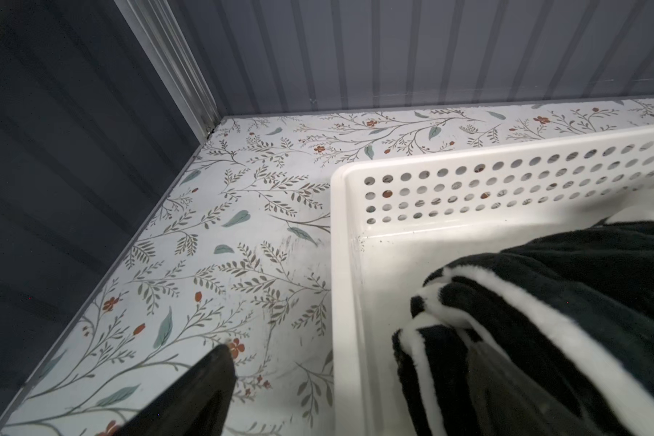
Question: Is 20cm more than the distance from the fingertips to the point at <565, 302>? (yes/no)
Answer: Yes.

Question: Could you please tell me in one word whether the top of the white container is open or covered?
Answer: Open

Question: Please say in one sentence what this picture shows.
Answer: The picture shows a dark, plush fabric item with white stripes in a white plastic basket on a floral-patterned surface, with dark panels around it.

Question: Sideways move to line up with the white perforated basket at <346, 264>, please. I need it in cm.
Answer: 0.1 left

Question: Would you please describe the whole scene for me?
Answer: A white plastic basket with rows of round holes along its rim sits on a white surface patterned with leafy branches and small reddish flowers. Inside it is a soft, dark fabric item with white stripes. Dark grey striped panels stand behind and to the left, and the dark, blurry tips of a gripper show at the bottom edge.

Question: Give me the depth of the white perforated basket at <346, 264>. I need it in cm.
Answer: 14.3

